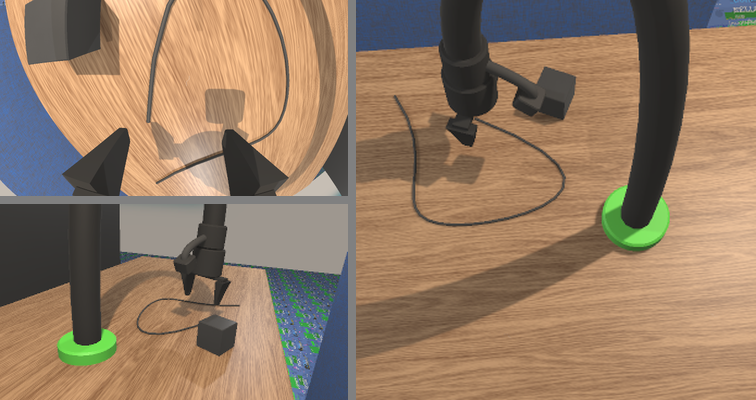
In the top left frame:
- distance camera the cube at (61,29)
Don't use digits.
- Two inches.
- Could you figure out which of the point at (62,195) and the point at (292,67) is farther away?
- The point at (62,195).
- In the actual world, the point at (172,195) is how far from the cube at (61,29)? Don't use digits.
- Eleven inches.
